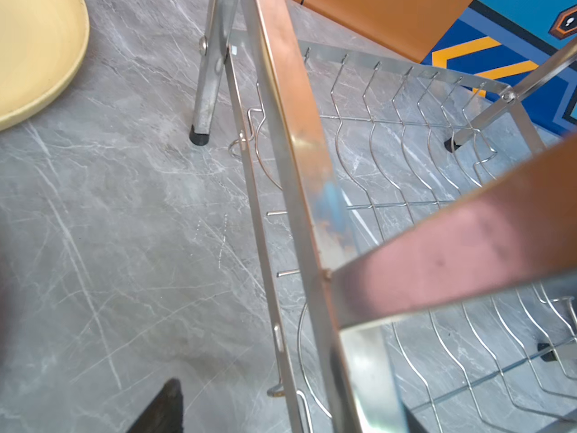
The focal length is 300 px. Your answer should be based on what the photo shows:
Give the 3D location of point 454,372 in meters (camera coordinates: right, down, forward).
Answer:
(0.138, 0.122, 0.257)

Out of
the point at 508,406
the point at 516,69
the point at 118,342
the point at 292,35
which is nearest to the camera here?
the point at 292,35

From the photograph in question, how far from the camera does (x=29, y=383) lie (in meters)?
0.151

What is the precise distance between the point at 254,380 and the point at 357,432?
15.1 centimetres

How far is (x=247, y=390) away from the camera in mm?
190

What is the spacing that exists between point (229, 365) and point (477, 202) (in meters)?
0.186

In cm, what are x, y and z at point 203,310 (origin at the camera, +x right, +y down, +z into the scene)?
(-5.7, 5.8, 19.9)

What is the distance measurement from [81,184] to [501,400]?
1.208 ft

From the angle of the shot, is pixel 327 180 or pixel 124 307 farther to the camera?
pixel 124 307

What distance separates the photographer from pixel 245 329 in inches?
8.06

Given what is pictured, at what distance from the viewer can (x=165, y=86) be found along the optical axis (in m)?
0.259

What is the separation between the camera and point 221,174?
246 mm

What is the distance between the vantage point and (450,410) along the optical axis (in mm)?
242

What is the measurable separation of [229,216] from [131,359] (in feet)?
0.359

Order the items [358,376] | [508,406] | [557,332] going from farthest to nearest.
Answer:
[557,332] → [508,406] → [358,376]

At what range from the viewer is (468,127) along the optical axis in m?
0.365

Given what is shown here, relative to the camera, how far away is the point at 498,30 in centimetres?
44.2

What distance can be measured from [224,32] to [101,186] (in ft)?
0.414

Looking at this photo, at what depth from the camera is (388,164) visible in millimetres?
331

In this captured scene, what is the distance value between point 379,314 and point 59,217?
0.208 meters

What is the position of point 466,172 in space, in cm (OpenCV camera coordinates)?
(21.7, -5.0, 38.3)

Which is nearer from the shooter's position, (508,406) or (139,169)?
(139,169)

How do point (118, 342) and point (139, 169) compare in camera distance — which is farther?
point (139, 169)
